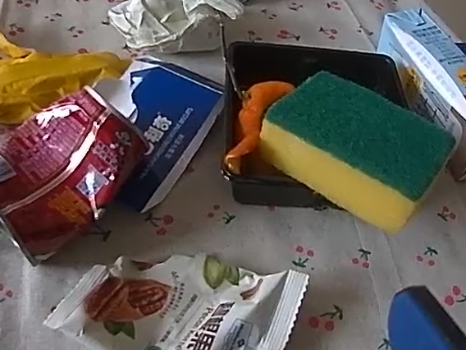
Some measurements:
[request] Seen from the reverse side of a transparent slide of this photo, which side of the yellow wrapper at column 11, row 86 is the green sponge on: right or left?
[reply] Left
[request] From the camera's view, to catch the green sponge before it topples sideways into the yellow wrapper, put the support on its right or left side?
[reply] Left
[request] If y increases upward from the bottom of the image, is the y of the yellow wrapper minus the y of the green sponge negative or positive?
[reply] Positive
